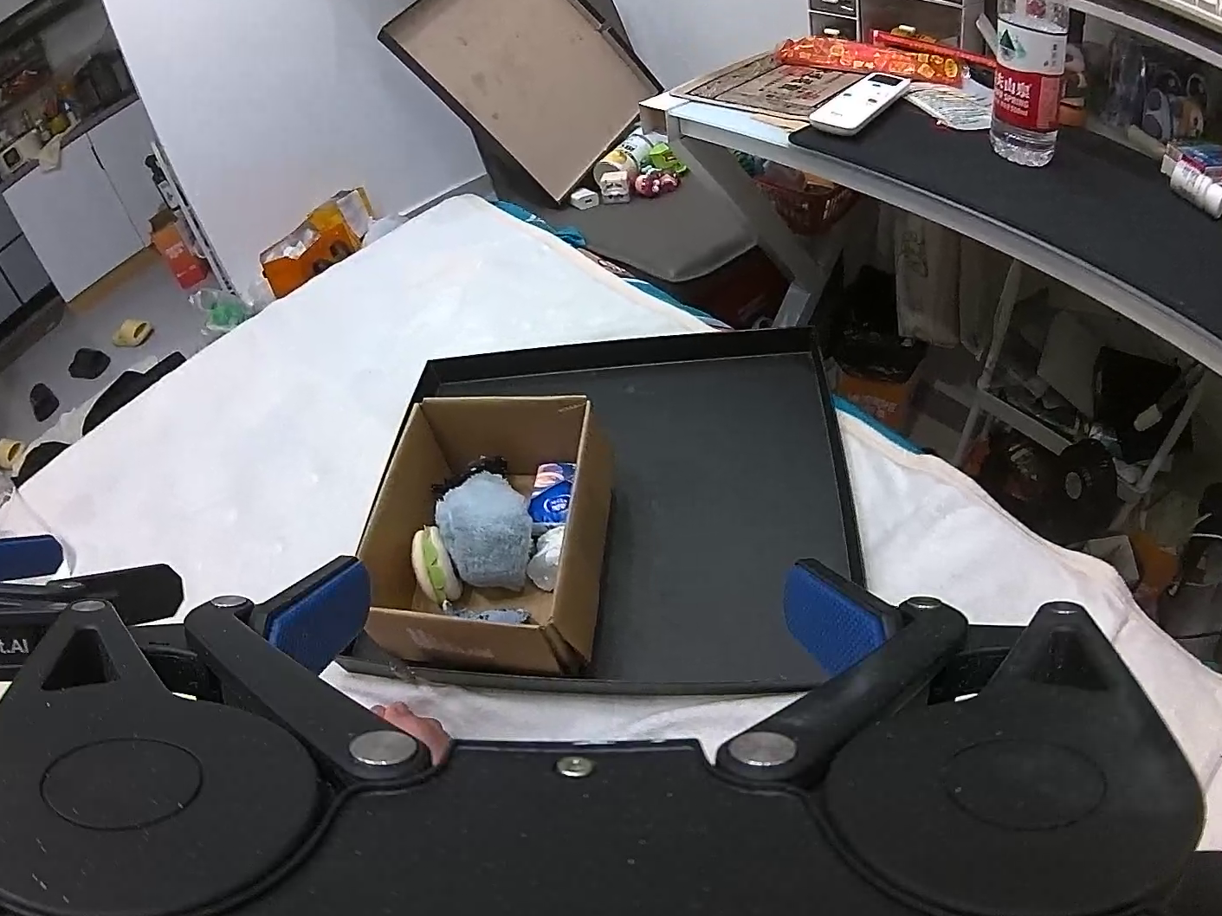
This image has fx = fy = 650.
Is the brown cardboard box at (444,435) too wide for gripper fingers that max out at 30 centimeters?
no
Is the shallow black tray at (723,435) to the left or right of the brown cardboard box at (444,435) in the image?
right
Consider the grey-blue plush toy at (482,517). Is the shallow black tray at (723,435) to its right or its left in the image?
right
